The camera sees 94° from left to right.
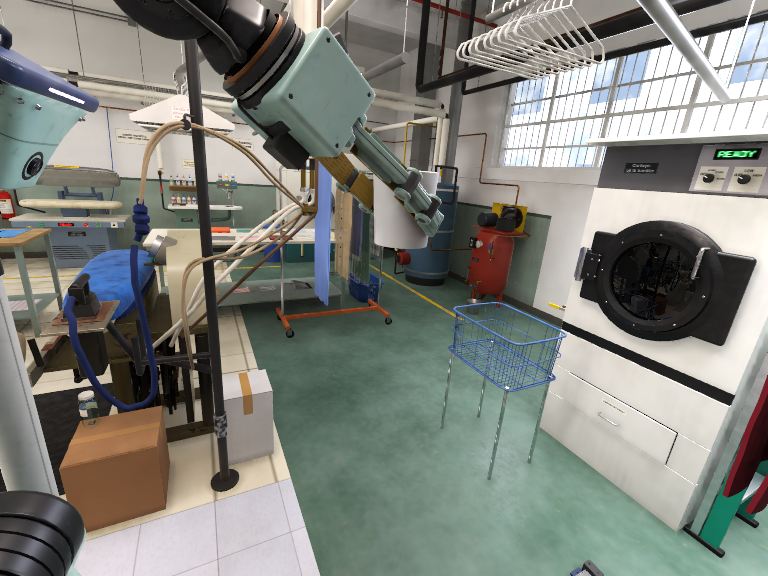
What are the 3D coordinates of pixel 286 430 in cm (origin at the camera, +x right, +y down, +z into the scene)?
(-62.5, 91.3, 228.8)

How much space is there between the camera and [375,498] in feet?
6.081

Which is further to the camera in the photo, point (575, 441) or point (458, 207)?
point (458, 207)

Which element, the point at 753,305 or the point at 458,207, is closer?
the point at 753,305

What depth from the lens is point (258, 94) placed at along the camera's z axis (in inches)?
12.48

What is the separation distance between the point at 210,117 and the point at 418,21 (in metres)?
4.822

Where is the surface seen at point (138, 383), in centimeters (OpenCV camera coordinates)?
(-140.1, 54.5, 203.7)

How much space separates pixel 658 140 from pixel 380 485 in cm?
217.5

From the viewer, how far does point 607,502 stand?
1.934 meters

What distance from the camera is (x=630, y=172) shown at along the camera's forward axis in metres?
1.875

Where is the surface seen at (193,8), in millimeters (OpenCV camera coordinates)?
(-136, -200, 255)

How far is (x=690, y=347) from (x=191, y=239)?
8.860 ft

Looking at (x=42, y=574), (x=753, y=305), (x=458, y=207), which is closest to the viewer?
(x=42, y=574)

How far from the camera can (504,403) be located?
6.126ft

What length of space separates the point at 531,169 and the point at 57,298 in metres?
5.560

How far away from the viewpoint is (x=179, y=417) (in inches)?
91.85

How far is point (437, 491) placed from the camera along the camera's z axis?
192.3 centimetres

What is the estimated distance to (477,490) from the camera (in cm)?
194.8

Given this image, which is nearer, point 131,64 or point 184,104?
point 184,104

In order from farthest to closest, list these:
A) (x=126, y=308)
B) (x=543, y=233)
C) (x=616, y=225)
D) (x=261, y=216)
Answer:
(x=261, y=216) > (x=543, y=233) > (x=616, y=225) > (x=126, y=308)

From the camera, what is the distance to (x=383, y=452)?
2.166 meters

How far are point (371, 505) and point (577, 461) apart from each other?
1323mm

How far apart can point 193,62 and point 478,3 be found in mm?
5036
